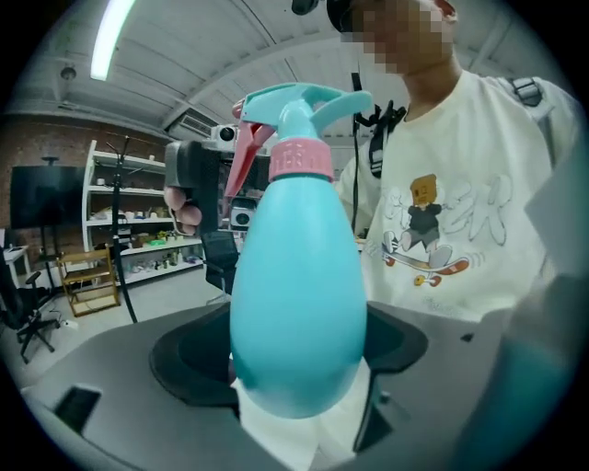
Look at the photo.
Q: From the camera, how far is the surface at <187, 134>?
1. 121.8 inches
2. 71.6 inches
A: 2
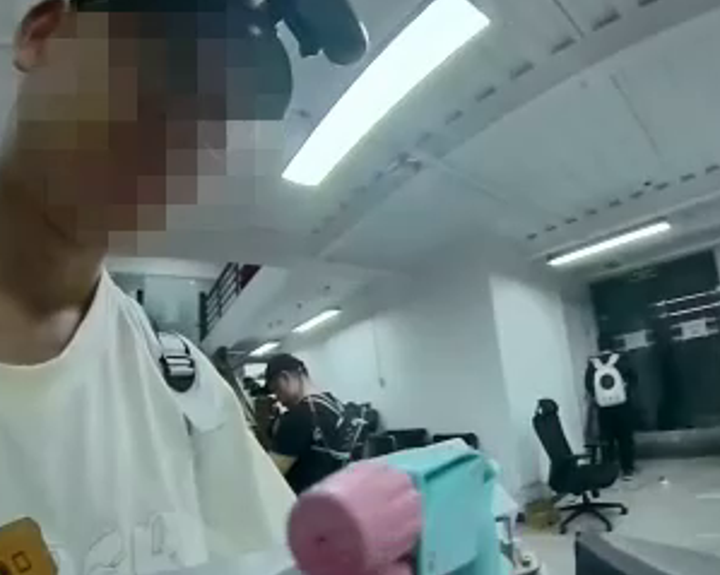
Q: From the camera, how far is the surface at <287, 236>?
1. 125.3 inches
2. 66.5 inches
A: 1
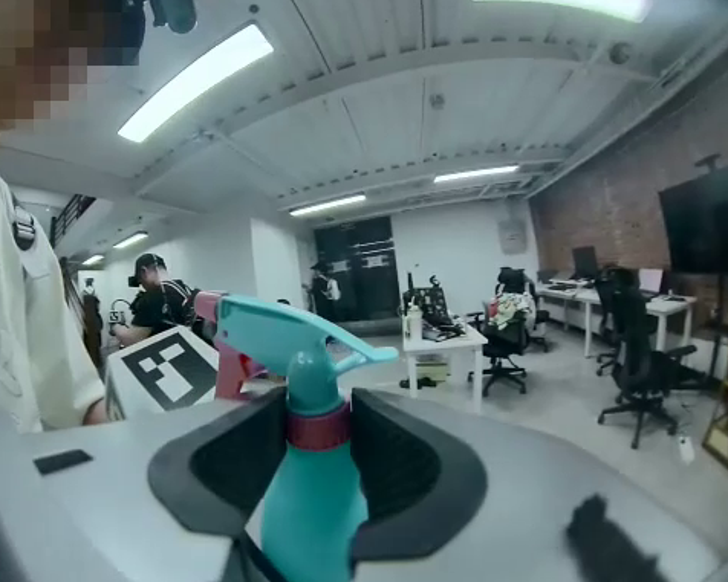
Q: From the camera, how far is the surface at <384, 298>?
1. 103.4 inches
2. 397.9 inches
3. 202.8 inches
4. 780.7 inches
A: 3
